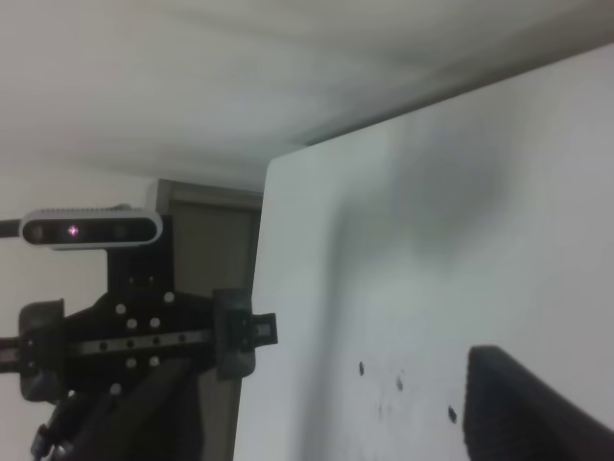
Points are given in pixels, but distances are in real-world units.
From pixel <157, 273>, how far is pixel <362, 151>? Roughly 287mm.
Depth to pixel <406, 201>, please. Roughly 441mm.
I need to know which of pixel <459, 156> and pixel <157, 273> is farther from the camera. Pixel <459, 156>.
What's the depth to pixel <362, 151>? Roughly 531mm.
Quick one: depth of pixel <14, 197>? Roughly 1008mm.
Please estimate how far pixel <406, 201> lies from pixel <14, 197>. Roughly 809mm.
